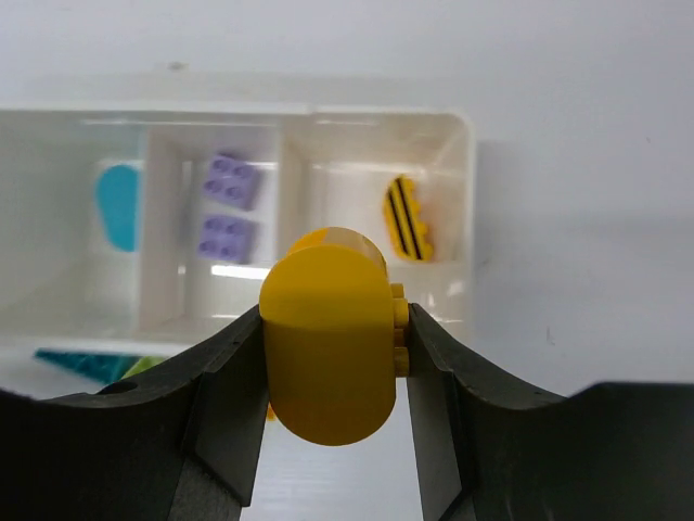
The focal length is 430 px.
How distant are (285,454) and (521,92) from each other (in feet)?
1.084

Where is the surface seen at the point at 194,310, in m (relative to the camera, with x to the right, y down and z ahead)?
(-0.126, 0.041, 0.329)

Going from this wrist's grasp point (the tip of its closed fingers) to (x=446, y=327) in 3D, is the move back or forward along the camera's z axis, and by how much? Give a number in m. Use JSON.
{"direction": "forward", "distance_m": 0.114}

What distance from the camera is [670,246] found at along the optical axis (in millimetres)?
317

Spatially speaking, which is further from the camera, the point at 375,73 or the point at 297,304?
the point at 375,73

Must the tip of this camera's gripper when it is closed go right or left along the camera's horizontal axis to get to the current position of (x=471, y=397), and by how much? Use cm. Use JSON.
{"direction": "right", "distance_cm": 2.4}

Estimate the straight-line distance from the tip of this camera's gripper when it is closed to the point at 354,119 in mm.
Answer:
146

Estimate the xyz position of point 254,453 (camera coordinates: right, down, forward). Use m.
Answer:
(-0.028, 0.053, 0.114)

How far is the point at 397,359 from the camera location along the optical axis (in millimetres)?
125

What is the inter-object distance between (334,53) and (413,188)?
12.5 centimetres

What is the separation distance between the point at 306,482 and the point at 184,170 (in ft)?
0.832

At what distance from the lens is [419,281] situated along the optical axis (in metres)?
0.321

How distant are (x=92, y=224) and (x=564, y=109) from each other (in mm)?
380

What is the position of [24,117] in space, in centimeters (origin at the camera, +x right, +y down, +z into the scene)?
(-20.8, -8.7, 26.3)

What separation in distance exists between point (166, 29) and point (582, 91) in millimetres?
334

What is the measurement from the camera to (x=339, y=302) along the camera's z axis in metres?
0.119

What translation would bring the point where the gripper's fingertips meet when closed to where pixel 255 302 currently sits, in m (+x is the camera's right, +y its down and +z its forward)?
(-0.072, 0.015, 0.177)

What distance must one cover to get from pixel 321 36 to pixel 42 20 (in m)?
0.230

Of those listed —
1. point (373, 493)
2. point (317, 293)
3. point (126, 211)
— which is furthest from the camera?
point (373, 493)

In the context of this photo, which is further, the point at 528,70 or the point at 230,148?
the point at 528,70

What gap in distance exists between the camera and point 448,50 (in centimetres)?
33.1

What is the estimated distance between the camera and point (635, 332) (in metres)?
0.315

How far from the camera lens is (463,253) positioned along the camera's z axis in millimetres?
237

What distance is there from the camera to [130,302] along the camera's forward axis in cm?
33.0

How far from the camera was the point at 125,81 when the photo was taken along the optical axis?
340 mm

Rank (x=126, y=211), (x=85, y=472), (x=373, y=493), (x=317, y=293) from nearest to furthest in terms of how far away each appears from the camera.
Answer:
(x=85, y=472)
(x=317, y=293)
(x=126, y=211)
(x=373, y=493)

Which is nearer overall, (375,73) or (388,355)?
(388,355)
